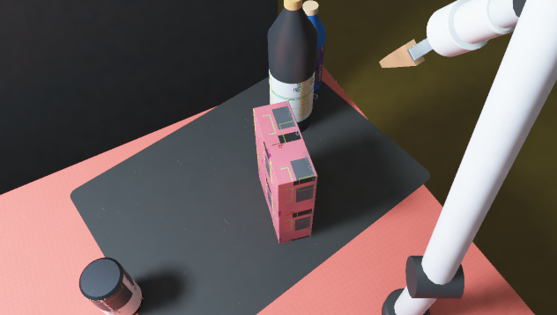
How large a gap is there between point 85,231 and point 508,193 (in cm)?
137.6

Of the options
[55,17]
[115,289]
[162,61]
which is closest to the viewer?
[115,289]

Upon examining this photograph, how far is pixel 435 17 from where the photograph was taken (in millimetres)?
596

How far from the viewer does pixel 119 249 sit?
0.814m

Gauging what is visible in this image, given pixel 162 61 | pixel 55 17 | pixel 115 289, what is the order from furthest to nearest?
pixel 162 61 > pixel 55 17 > pixel 115 289

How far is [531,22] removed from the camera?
325mm

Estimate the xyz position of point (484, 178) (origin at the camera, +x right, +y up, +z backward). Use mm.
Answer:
(192, -19, -426)

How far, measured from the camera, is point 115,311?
0.693m

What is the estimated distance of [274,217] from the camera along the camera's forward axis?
2.597 ft

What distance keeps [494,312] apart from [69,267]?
2.407ft

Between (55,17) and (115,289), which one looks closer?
(115,289)

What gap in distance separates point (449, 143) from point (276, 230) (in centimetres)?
110.6

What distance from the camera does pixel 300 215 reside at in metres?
0.741

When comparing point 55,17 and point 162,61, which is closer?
point 55,17

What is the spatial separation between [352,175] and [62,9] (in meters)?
0.683

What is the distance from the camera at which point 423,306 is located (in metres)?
0.631

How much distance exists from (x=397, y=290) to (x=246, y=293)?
250 mm

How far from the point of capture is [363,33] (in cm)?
204.8

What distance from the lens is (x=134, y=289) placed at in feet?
2.340

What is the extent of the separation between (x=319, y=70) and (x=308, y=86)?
145 mm

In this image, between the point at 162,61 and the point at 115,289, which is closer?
the point at 115,289

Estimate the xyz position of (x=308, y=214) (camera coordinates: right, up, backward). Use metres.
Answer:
(0.050, -0.094, -0.747)

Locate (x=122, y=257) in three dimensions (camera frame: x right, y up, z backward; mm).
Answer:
(-282, -181, -805)
